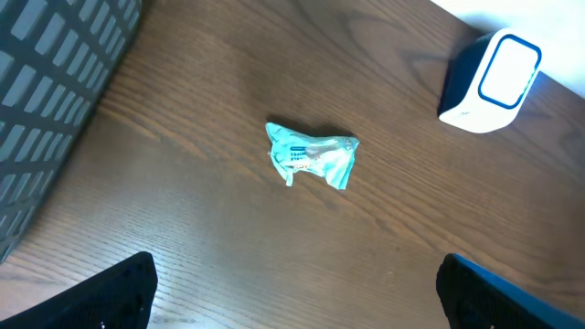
The surface at (307,75) sits 39.7 centimetres from the camera.
The z-distance from the camera to the surface at (22,60) is 16.5 centimetres.
As for the surface at (542,139) and the surface at (465,123), the farther away is the surface at (542,139).
By my estimate, the surface at (499,160) is 47.9 centimetres from the camera.
Of the surface at (543,103) and the surface at (206,203), the one in front from the camera's view is the surface at (206,203).
In the real scene, the surface at (307,75) and the surface at (206,203) are separated by 21.1 centimetres, point to point.
Straight-line distance, the surface at (22,60) to the surface at (499,160): 58.1 centimetres.
The distance from the surface at (542,139) to the surface at (543,103) is 6.2 centimetres.
